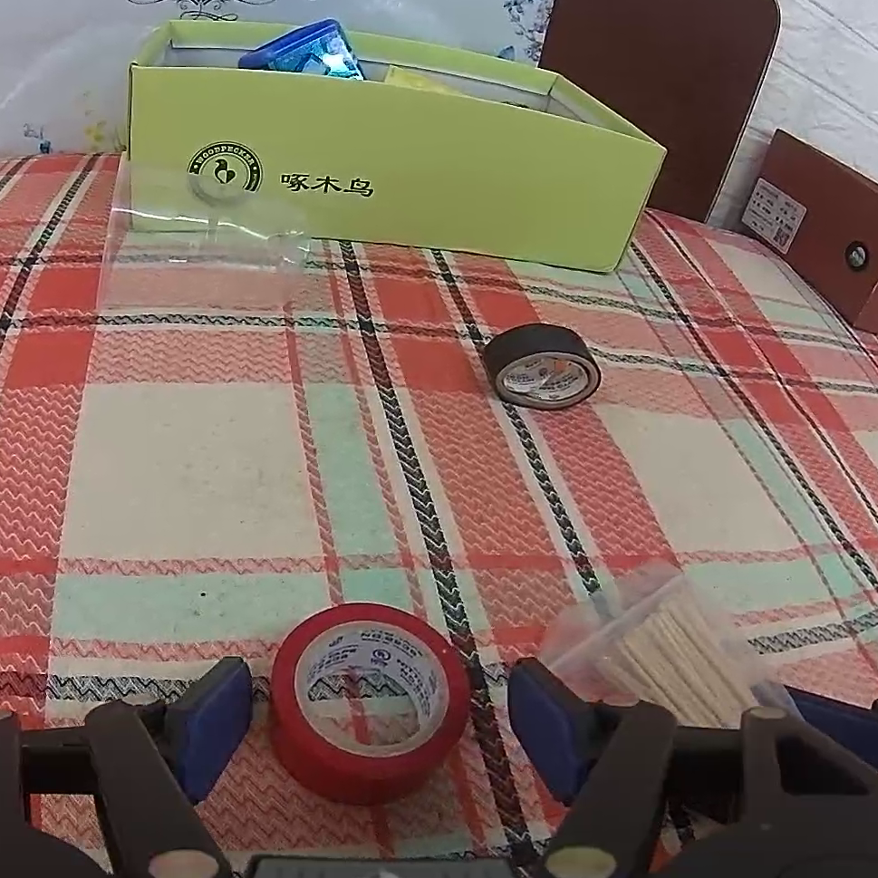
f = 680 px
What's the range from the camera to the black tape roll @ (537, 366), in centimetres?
25.9 cm

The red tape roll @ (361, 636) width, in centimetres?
4.5 cm

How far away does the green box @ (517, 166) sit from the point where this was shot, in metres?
0.307 m

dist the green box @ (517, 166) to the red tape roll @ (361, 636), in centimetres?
26.1 cm

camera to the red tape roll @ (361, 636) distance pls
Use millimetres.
162 mm

